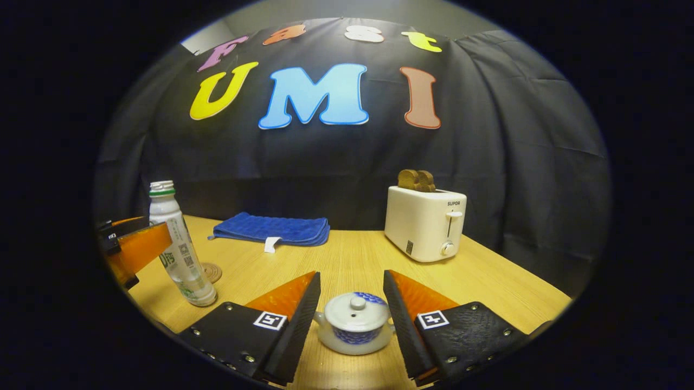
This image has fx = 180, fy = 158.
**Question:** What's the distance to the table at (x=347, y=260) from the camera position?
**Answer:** 35.6 cm

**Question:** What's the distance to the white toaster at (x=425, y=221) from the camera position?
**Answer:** 30.9 cm

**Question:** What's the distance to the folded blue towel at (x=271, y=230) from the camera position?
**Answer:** 45.3 cm

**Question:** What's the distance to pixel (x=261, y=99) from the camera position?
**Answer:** 44.7 cm

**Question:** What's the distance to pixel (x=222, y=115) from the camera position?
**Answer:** 43.5 cm

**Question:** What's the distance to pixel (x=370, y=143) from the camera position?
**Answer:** 50.9 cm

